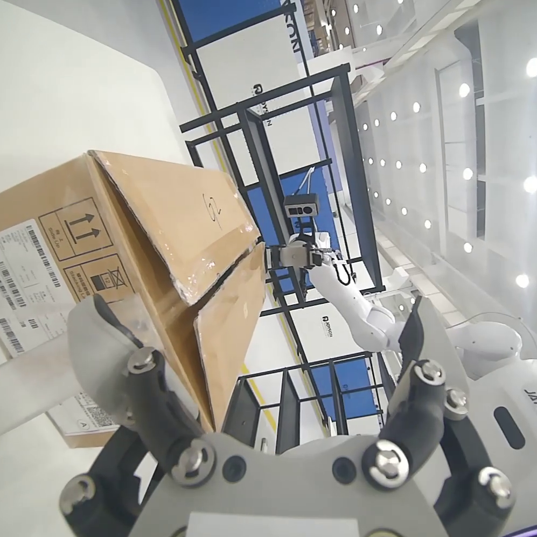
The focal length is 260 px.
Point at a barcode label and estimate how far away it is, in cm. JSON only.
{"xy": [32, 232], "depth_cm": 17.1}
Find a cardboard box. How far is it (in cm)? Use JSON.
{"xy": [115, 226], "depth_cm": 16.7}
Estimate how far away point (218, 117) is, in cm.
82.5
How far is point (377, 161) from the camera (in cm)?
597.4
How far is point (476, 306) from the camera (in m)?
5.088
